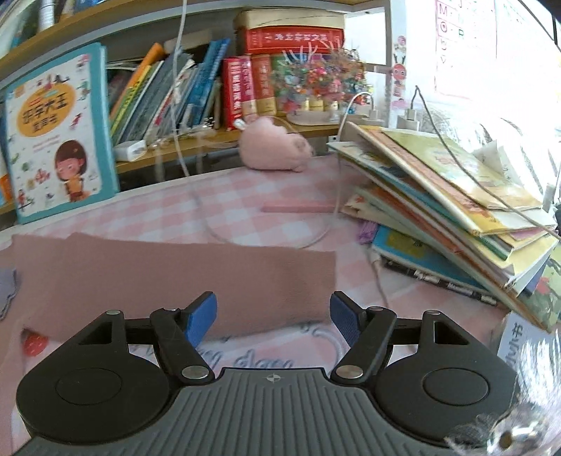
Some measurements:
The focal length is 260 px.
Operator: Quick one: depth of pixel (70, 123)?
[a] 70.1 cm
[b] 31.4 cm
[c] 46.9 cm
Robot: b
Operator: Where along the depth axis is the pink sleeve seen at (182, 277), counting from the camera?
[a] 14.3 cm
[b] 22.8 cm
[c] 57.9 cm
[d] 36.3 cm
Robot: b
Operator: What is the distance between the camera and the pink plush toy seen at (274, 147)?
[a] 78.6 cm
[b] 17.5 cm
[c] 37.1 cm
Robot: c
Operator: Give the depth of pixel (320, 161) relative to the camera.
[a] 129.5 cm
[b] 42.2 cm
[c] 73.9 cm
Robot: b
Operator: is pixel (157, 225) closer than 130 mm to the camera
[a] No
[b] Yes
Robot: a
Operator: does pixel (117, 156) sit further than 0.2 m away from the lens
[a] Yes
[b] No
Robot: a
